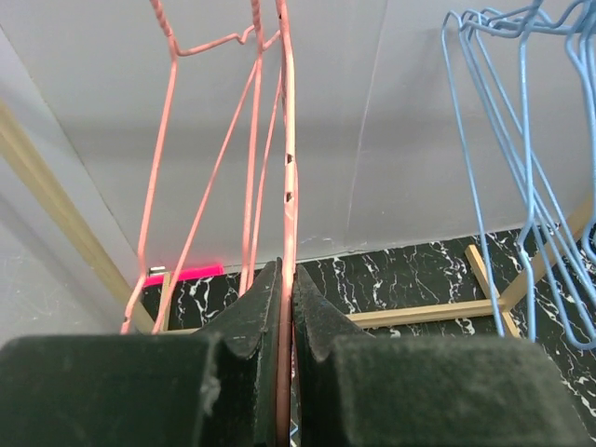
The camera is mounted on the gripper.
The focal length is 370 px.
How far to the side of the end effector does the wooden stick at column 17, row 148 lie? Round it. 22 cm left or so.
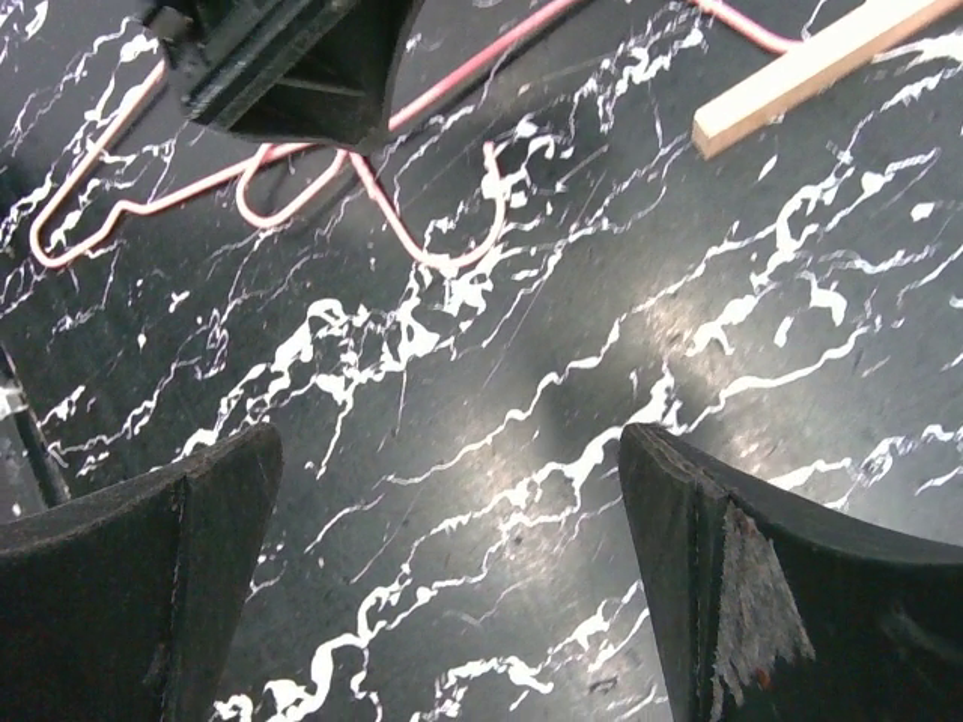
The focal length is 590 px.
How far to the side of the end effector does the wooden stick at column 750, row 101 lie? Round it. 11 cm right or so.
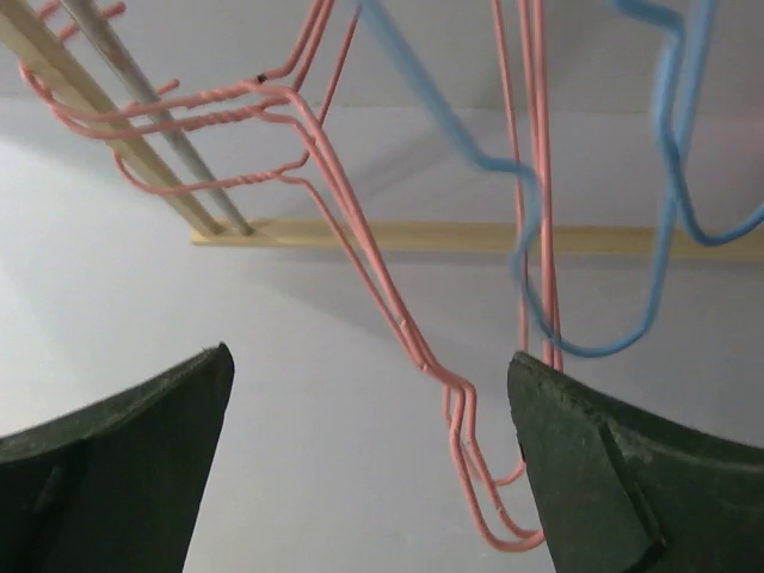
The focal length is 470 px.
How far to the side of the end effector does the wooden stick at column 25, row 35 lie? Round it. 13 cm left or so.
